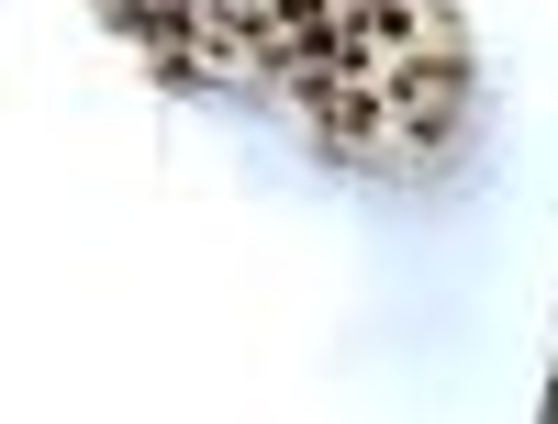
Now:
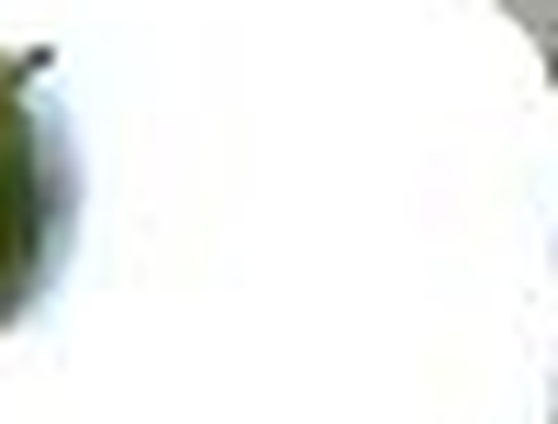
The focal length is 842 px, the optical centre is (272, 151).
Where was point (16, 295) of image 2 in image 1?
out of view
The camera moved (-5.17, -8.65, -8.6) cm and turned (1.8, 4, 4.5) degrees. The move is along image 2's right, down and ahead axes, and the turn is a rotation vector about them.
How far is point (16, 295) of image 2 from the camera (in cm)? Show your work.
Same point in image 1: out of view, so can't triangulate
Estimated depth ≈ 38.7 cm
